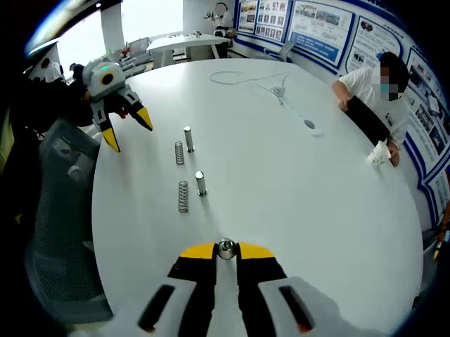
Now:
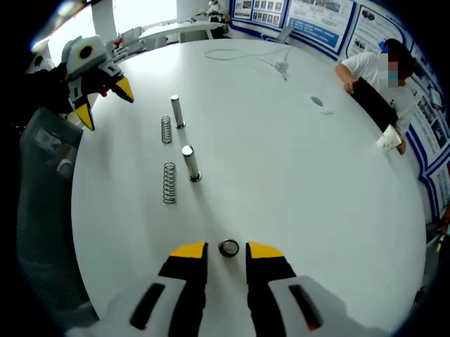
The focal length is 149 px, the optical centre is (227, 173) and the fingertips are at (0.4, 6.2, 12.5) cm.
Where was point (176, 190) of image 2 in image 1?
[188, 203]
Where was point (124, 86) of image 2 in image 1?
[144, 116]
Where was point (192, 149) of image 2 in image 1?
[202, 173]
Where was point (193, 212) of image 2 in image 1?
[202, 220]
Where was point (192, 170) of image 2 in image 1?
[202, 188]
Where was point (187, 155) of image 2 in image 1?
[199, 178]
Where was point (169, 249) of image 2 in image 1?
[180, 250]
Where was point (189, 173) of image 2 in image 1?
[198, 190]
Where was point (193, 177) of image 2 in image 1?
[202, 193]
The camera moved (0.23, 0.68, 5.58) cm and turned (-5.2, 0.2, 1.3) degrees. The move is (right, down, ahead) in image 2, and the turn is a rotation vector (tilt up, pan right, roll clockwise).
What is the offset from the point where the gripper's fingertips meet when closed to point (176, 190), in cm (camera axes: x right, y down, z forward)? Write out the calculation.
Same point in image 1: (188, 203)
Lens distortion: small
With the camera's turn undone = (188, 203) rotated by (5.2, -0.2, -1.3) degrees = (189, 190)
Shift in x = 189 - 176 = 13 px
Pixels from centre = 189 - 227 = -38 px
Depth = (focal length × move right - pixels from centre × move ahead) / shift = (149 × 0.23 - (-38) × 5.58) / 13 = (34.27 - (-212.04)) / 13 = 246.31 / 13 = 18.9 cm
Right of the camera ≈ -6.9 cm
Down from the camera ≈ 2.3 cm
Offset = (right, down, depth) - fingertips = (-6.9, 2.3, 18.9) - (0.4, 6.2, 12.5) = (-7.3, -3.9, 6.4) cm
Would closing now pinch that exact spot? no
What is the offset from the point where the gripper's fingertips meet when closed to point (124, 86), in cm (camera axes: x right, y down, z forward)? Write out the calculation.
Same point in image 1: (144, 116)
Lens distortion: too large to triangulate
Estimated depth ≈ 14.8 cm
Right of the camera ≈ -15.0 cm
Down from the camera ≈ -12.6 cm
Offset = (right, down, depth) - fingertips = (-15.0, -12.6, 14.8) - (0.4, 6.2, 12.5) = (-15.4, -18.8, 2.3) cm
Would closing now pinch that exact spot? no
